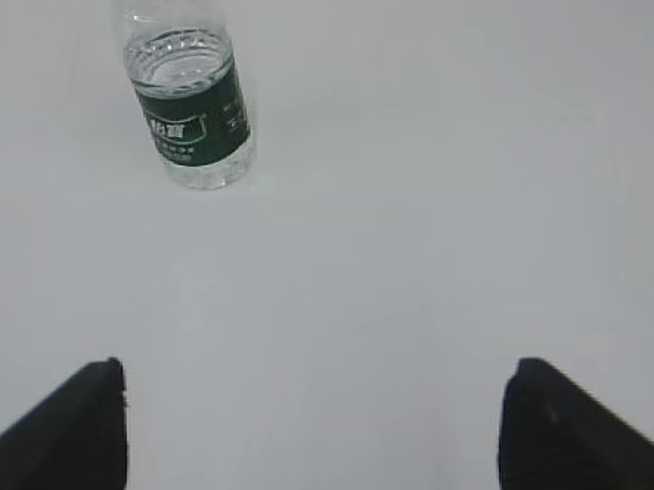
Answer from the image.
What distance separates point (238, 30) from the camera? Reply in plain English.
Around 54.0 centimetres.
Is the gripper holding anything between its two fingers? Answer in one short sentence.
No, there is nothing between the gripper's fingers.
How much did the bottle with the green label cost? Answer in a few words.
Can't tell from the photo.
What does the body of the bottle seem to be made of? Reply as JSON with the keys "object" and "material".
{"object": "bottle", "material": "clear plastic"}
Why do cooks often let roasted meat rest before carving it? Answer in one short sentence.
Resting helps the meat keep more of its juices when it is cut.
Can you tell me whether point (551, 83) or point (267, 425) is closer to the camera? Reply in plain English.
point (267, 425)
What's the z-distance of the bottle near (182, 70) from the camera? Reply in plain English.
It's roughly 35.6 centimetres from the lens.
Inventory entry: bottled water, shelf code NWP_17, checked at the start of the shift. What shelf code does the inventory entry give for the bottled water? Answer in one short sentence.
The shelf code given is NWP_17.
